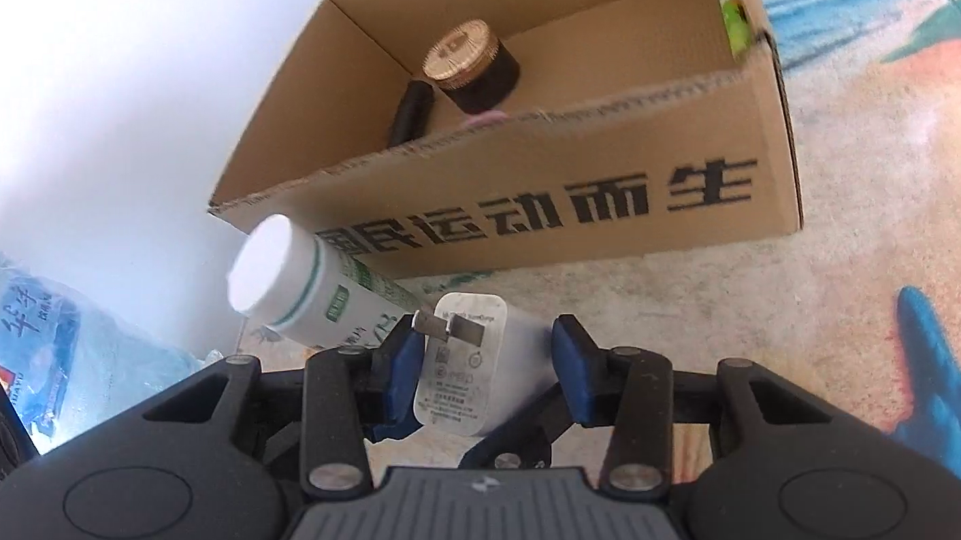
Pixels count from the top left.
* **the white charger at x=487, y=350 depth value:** 5.3 inches.
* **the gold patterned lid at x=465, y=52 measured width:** 2.1 inches.
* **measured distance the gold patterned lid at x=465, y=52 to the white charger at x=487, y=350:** 9.8 inches.
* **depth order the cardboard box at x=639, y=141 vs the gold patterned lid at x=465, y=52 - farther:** The gold patterned lid.
